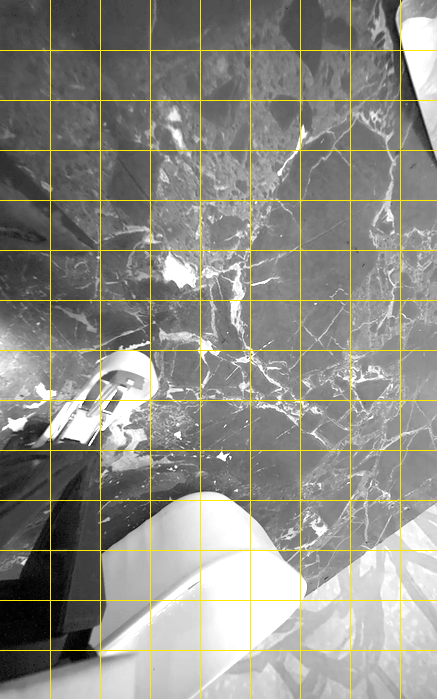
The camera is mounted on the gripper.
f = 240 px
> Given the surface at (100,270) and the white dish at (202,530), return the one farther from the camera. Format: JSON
{"answer": "white dish at (202,530)"}
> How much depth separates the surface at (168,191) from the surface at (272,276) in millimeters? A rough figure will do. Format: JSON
{"answer_mm": 39}
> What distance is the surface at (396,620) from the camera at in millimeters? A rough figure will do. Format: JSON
{"answer_mm": 415}
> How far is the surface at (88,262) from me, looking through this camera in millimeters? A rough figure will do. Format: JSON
{"answer_mm": 125}
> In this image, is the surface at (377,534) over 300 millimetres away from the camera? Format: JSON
{"answer": true}
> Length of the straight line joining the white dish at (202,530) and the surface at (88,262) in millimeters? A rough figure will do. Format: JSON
{"answer_mm": 185}
